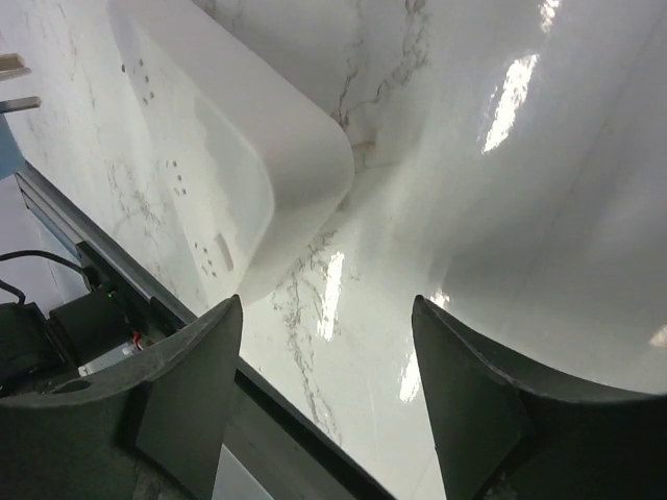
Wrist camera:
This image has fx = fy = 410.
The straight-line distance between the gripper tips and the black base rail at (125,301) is 0.327 meters.
